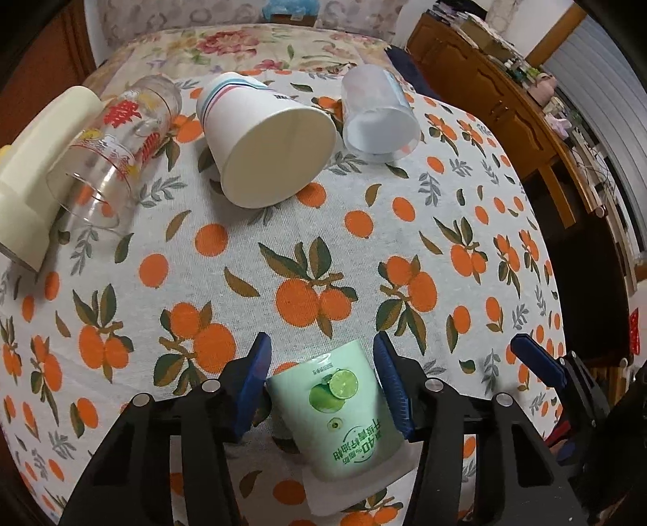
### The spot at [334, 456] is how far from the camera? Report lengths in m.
Around 0.078 m.

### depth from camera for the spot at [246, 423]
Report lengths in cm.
Roughly 7.0 cm from the viewpoint.

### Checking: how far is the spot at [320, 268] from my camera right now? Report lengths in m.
Looks like 0.152 m.

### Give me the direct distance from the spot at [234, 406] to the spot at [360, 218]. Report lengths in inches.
Approximately 5.5 in.

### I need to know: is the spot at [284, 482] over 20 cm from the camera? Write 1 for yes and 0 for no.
0

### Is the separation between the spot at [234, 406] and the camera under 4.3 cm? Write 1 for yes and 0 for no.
0

